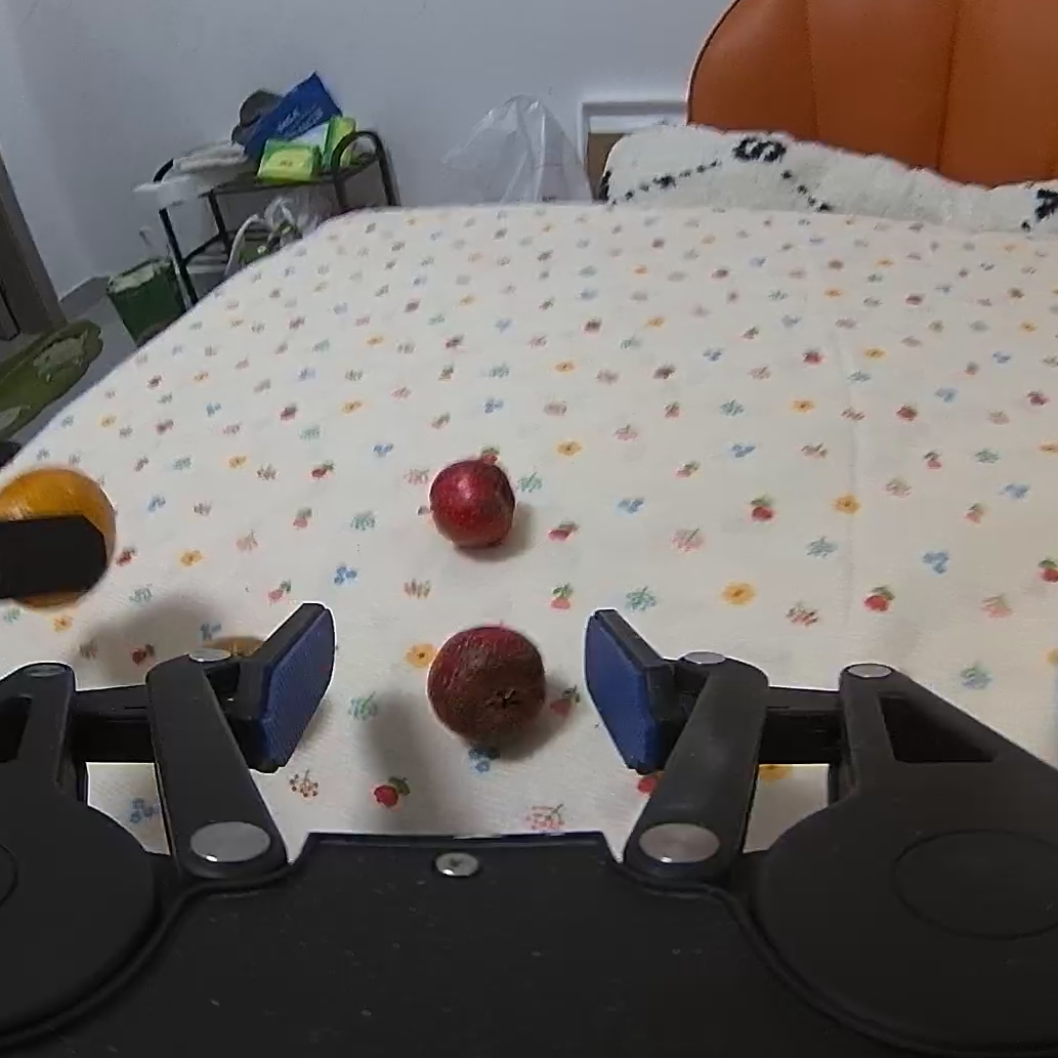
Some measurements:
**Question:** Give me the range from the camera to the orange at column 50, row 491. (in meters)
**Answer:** Roughly 0.170 meters from the viewpoint.

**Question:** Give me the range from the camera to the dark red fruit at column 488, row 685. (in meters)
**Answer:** Roughly 0.151 meters from the viewpoint.

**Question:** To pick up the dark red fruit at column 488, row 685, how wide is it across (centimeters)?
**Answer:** Maybe 2.5 centimeters.

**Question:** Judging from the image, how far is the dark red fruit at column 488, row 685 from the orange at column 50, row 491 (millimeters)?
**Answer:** Roughly 115 millimeters in a straight line.

